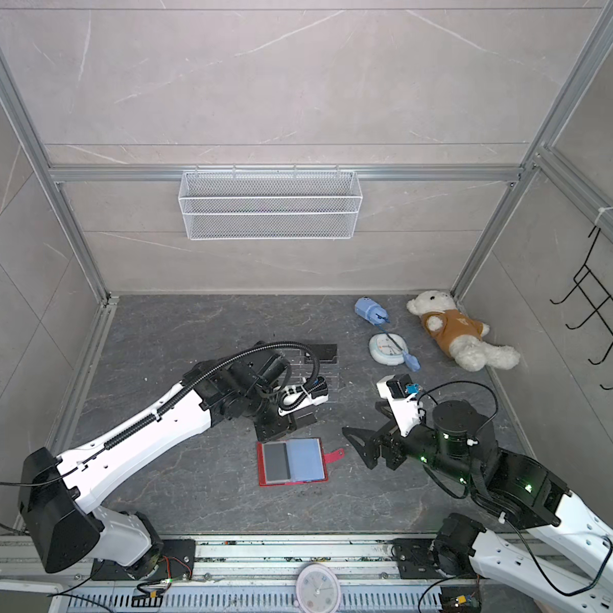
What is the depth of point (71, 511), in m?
0.387
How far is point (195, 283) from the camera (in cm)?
125.8
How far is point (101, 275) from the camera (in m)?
1.226
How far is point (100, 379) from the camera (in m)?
1.035
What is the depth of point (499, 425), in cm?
94.3
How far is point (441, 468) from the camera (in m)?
0.546
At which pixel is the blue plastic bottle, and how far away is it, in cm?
(368, 308), 111.5 cm
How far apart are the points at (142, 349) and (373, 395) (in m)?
0.668
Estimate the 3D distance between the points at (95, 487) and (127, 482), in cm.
48.9
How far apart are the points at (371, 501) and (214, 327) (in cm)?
63.6
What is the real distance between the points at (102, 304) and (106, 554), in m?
0.884
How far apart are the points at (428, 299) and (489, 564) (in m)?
0.711
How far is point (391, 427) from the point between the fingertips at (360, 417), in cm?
9.5
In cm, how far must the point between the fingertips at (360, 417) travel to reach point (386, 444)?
10.3
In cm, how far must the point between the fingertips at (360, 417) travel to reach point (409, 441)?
11.5
